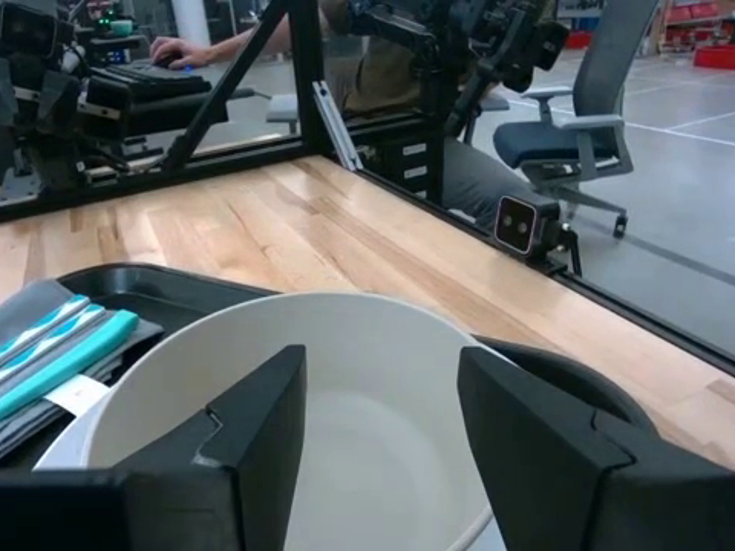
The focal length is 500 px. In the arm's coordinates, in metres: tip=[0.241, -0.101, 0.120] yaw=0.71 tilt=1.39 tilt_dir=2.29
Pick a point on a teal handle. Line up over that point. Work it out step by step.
Teal handle: pixel (111, 335)
Going straight down, the gripper lands: below the image
Offset right in the image ≈ -0.174 m
Offset up in the image ≈ 0.185 m
Image right, in the arm's axes = (cos(yaw), sin(yaw)) = (cos(0.71), sin(0.71)) = (0.758, 0.652)
Image up, in the arm's axes = (-sin(yaw), cos(yaw)) = (-0.652, 0.758)
Move = offset right * image right + offset up * image up = -0.174 * (0.758, 0.652) + 0.185 * (-0.652, 0.758) = (-0.253, 0.027) m
Goal = tip + move = (0.241, -0.101) + (-0.253, 0.027) = (-0.012, -0.074) m
Length of the move = sqrt((-0.253)^2 + 0.027^2) = 0.254 m
Lined up before the move (within 0.02 m)? 0.254 >= 0.02, so no
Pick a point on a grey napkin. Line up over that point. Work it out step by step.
Grey napkin: pixel (43, 296)
Going straight down, the gripper lands: below the image
Offset right in the image ≈ -0.256 m
Offset up in the image ≈ 0.249 m
Image right, in the arm's axes = (cos(yaw), sin(yaw)) = (cos(0.71), sin(0.71)) = (0.758, 0.652)
Image up, in the arm's axes = (-sin(yaw), cos(yaw)) = (-0.652, 0.758)
Move = offset right * image right + offset up * image up = -0.256 * (0.758, 0.652) + 0.249 * (-0.652, 0.758) = (-0.356, 0.022) m
Goal = tip + move = (0.241, -0.101) + (-0.356, 0.022) = (-0.115, -0.079) m
Length of the move = sqrt((-0.356)^2 + 0.022^2) = 0.357 m
Lined up before the move (within 0.02 m)? 0.357 >= 0.02, so no
